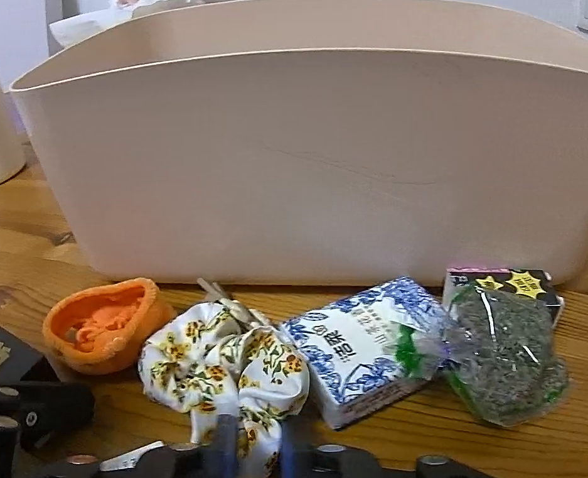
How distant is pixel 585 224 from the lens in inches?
7.30

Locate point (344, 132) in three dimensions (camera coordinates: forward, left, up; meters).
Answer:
(0.165, -0.018, 0.038)

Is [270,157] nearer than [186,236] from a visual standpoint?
Yes

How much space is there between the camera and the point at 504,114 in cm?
15.5

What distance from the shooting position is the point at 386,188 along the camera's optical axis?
180mm

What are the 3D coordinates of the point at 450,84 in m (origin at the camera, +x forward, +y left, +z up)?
(0.149, -0.054, 0.054)

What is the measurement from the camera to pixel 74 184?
0.624 feet

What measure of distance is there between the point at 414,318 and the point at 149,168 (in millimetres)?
120

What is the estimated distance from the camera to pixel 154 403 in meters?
0.175

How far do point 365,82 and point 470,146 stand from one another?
4.6 cm

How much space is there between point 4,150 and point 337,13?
0.312m

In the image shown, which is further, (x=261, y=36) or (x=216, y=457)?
(x=261, y=36)

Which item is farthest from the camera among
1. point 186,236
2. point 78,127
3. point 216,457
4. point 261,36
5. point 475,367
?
point 261,36

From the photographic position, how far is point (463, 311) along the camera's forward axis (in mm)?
163

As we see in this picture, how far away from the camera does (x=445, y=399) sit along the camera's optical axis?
0.561ft

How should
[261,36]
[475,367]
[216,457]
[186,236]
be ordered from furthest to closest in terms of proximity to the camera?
[261,36], [186,236], [475,367], [216,457]

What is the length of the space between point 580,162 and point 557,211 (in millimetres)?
25

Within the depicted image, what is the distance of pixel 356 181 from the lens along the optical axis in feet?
0.586

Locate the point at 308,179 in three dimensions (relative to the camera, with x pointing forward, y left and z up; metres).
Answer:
(0.180, -0.006, 0.023)

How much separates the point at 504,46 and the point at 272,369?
0.966 ft

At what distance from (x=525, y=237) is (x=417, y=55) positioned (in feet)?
0.314

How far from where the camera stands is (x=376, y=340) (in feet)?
0.556

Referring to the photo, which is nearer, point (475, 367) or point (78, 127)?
point (475, 367)
